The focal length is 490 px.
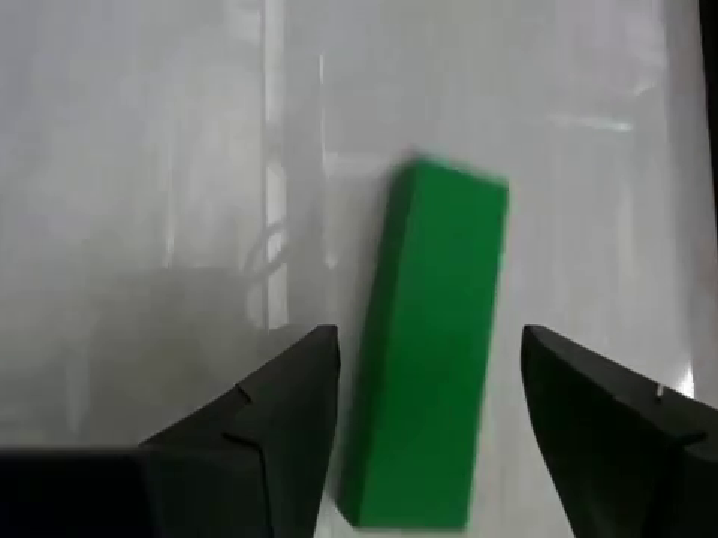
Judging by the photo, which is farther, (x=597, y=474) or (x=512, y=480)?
(x=512, y=480)

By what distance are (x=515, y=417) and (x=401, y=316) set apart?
0.186 ft

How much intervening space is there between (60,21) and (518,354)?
5.87 inches

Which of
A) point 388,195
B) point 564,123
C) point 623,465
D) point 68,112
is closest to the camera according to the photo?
point 623,465

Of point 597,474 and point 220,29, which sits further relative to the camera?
point 220,29

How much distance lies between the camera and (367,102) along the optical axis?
0.14 m

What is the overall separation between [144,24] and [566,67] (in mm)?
138

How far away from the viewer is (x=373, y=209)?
13.7 cm

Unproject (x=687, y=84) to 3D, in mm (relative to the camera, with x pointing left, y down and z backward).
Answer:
(-136, -77, -198)

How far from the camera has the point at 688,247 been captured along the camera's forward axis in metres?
0.19

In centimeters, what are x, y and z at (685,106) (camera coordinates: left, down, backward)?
(-13.4, -6.7, -19.6)

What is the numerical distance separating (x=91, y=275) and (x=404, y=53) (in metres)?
0.11

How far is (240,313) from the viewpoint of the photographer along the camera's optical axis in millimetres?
120

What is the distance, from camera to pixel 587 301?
16.2 cm

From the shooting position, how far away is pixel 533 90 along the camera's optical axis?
16.5 cm

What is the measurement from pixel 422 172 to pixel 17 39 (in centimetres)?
9.8

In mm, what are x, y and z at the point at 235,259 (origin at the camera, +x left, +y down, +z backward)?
(30, -2, -122)

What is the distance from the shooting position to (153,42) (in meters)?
0.12

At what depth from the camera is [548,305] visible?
0.16 metres

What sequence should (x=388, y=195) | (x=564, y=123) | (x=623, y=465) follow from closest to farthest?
(x=623, y=465) < (x=388, y=195) < (x=564, y=123)

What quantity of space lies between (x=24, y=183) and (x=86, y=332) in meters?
0.04

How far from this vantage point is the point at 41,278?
10.6 cm
